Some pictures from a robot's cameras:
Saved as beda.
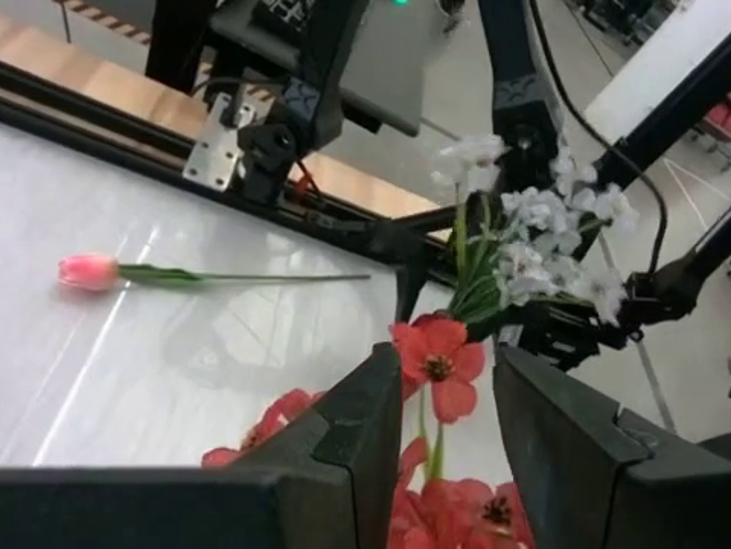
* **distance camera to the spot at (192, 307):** 50.6 centimetres
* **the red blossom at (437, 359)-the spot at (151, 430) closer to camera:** The red blossom at (437, 359)
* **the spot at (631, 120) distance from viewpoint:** 384.2 centimetres
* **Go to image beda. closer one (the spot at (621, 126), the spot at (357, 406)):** The spot at (357, 406)
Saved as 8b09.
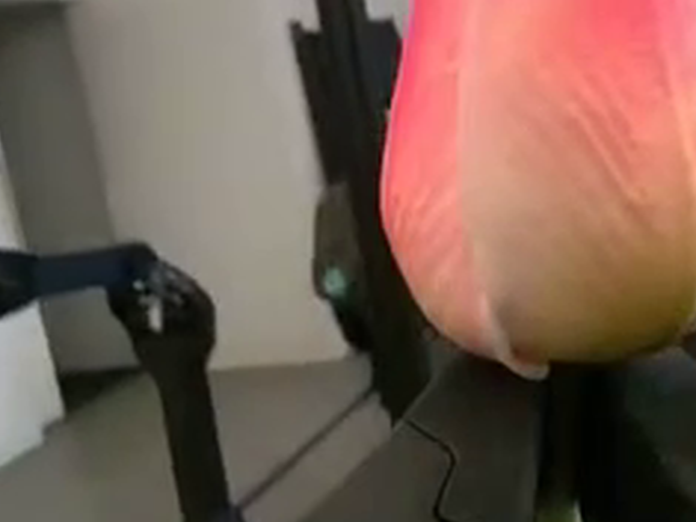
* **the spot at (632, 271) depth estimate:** 7.8 centimetres
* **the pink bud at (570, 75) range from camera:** 7.6 centimetres
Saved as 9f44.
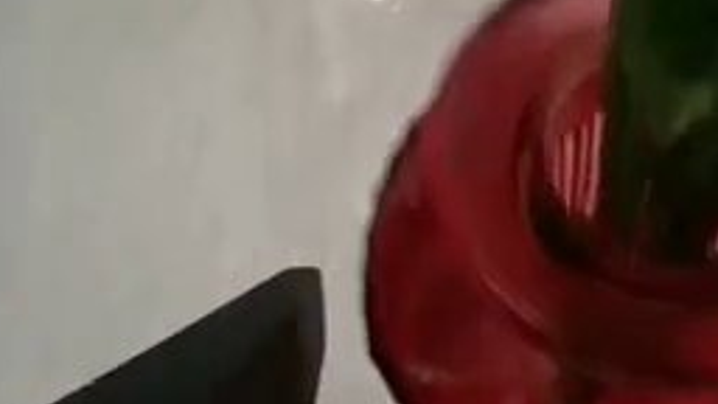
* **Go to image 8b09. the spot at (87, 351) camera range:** 498.0 centimetres
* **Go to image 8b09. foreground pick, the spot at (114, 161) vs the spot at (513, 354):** The spot at (513, 354)
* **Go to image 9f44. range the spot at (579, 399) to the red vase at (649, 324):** 0.9 centimetres
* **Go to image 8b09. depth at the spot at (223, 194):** 448.2 centimetres
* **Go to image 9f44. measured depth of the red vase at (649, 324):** 7.3 centimetres
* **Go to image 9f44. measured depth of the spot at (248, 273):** 22.0 centimetres
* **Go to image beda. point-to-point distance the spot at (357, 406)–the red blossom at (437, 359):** 10.1 centimetres
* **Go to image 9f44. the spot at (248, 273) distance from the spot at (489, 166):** 14.5 centimetres
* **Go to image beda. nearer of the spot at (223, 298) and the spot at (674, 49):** The spot at (223, 298)
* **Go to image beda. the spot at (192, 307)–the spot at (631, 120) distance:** 427.4 centimetres
